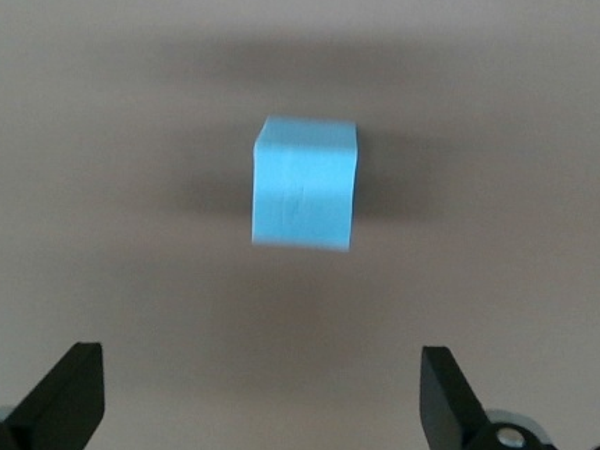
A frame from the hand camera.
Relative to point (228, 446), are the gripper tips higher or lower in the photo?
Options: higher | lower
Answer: higher
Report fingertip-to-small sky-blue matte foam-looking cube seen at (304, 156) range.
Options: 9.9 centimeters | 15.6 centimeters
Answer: 15.6 centimeters
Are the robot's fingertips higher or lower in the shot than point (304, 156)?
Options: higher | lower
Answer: lower
